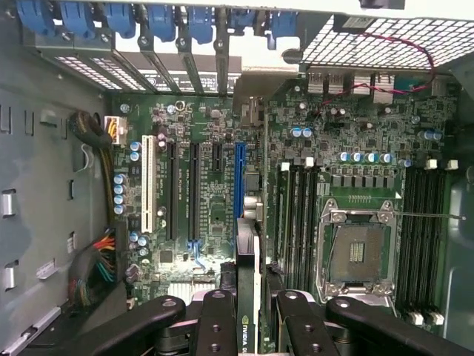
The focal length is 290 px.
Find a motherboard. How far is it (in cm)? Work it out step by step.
Location: (308, 166)
Endpoints: (115, 192), (445, 205)
Apparent span = √((445 − 115)² + (205 − 192)²) = 330 px
Physical span ≈ 31.0 cm
Distance from the camera = focal length × physical span / apparent span = 290 × 31.0 / 330 = 27.2 cm
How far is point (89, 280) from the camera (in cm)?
21.1
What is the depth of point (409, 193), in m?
0.276
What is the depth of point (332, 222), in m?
0.276
